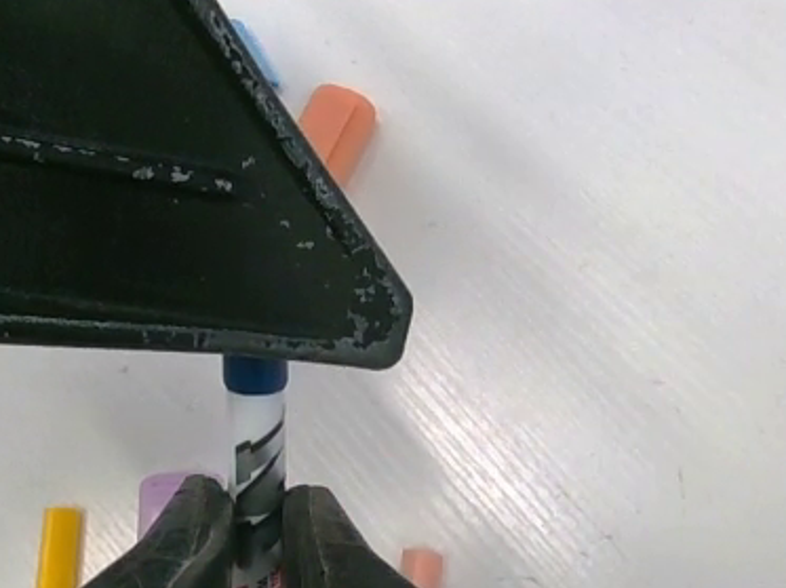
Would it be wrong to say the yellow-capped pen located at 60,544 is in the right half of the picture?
yes
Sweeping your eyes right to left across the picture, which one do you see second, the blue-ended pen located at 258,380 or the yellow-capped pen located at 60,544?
the yellow-capped pen
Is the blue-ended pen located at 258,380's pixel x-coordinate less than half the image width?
yes
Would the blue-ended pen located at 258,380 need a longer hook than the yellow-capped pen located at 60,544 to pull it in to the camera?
no
